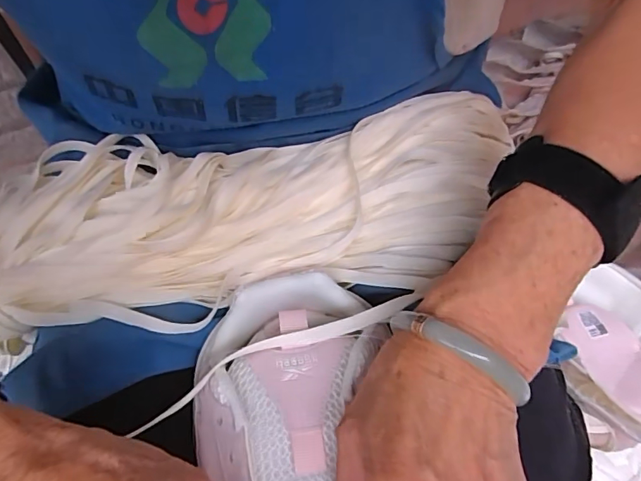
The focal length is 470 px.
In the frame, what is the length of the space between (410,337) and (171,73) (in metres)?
0.18

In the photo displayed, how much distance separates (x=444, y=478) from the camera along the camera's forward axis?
16.8 cm

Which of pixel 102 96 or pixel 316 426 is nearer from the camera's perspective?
pixel 316 426

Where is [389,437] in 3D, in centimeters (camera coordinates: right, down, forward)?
(2.7, 7.6, 18.0)

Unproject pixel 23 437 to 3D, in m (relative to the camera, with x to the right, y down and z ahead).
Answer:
(-0.097, 0.065, 0.155)

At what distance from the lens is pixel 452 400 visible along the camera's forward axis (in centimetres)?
18.5

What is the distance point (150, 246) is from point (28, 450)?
138 millimetres

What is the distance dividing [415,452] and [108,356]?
173 millimetres

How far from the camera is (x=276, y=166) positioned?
1.043 ft

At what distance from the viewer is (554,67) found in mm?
770

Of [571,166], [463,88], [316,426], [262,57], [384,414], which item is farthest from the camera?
[463,88]

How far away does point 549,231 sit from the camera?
195 mm

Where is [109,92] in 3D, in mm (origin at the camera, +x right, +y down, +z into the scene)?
(-122, -86, 276)

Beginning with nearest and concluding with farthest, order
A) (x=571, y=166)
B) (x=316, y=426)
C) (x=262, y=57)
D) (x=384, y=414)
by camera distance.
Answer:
(x=384, y=414), (x=571, y=166), (x=316, y=426), (x=262, y=57)

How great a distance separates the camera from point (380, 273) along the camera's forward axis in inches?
11.40

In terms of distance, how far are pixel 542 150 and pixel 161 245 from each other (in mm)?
211

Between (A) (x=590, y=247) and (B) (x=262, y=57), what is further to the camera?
(B) (x=262, y=57)

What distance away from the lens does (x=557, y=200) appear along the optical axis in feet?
0.65

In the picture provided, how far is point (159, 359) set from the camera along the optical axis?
0.27 metres

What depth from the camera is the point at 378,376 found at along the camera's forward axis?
201 mm

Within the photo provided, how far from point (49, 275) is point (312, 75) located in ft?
0.62

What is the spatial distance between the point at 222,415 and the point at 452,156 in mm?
221

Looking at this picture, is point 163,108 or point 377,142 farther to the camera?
point 377,142
